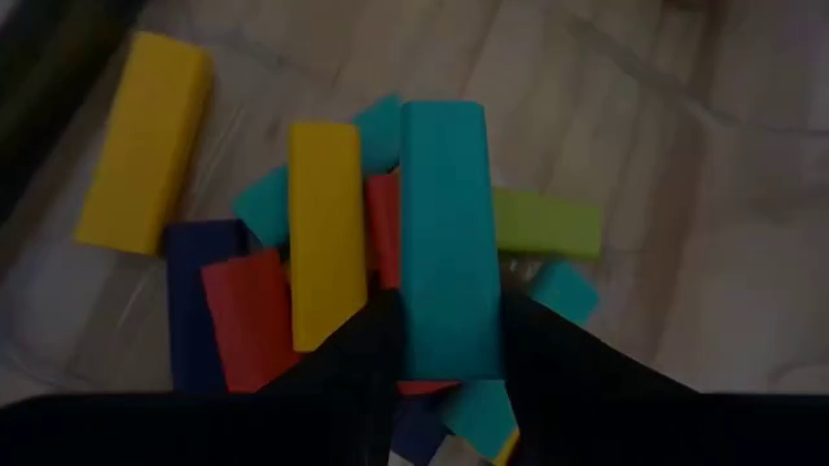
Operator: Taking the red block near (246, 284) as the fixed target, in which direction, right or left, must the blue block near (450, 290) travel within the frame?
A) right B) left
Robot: B)
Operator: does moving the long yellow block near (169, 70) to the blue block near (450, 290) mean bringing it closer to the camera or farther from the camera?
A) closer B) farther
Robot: A)
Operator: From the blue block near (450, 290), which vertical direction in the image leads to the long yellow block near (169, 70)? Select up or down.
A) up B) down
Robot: A)
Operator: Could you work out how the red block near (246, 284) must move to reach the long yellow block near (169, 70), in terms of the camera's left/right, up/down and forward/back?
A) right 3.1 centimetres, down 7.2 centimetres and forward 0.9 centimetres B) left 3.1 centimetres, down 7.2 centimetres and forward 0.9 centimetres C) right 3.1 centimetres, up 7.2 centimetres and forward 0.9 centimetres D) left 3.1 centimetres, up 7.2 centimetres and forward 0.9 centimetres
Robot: D)
